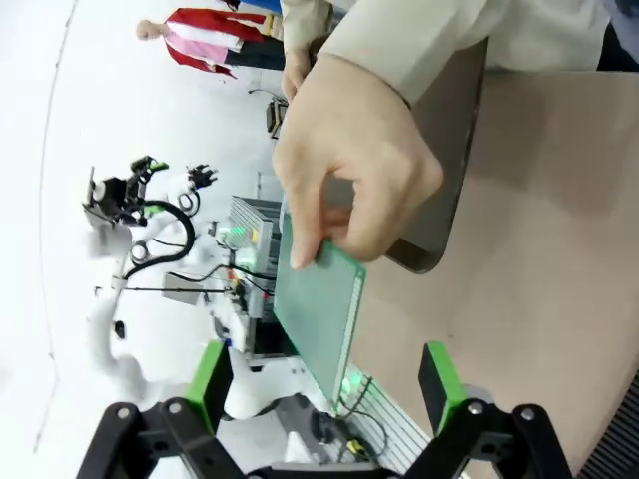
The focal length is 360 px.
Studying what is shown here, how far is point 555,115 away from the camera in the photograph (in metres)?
0.37

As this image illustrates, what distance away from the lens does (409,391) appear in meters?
0.61

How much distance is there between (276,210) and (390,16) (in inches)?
87.47

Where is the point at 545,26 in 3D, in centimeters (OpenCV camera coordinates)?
(28.7, -28.1, 32.7)

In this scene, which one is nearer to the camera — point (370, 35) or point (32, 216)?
point (370, 35)

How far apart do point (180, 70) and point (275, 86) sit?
0.83m

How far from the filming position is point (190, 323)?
10.292 feet

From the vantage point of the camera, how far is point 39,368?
105.82 inches

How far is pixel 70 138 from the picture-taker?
2319mm

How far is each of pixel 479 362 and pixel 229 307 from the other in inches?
82.84

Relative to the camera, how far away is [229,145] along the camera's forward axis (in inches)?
113.88

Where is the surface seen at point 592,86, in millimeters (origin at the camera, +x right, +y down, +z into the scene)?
(334, -197, 314)

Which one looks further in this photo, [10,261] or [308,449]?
[10,261]

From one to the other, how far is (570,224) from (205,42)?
2.14m

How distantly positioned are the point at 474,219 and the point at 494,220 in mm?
38

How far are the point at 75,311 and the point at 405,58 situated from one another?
138.09 inches

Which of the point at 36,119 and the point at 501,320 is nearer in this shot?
the point at 501,320

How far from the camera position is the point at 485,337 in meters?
0.47

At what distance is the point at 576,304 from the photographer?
1.121 ft

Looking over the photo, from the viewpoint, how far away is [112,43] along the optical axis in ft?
7.28

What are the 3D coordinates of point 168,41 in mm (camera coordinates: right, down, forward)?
(-965, -1314, 1883)

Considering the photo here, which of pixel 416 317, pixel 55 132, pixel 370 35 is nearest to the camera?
pixel 370 35

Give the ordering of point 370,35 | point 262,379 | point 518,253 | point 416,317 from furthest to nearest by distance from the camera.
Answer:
point 262,379
point 416,317
point 518,253
point 370,35
